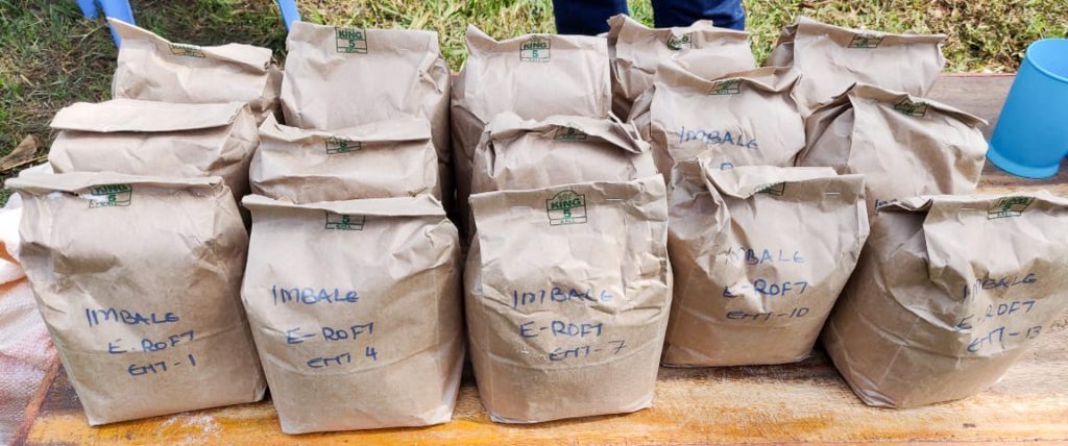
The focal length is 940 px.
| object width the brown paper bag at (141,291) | 16.6cm |
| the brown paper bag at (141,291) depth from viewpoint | 69.9cm |
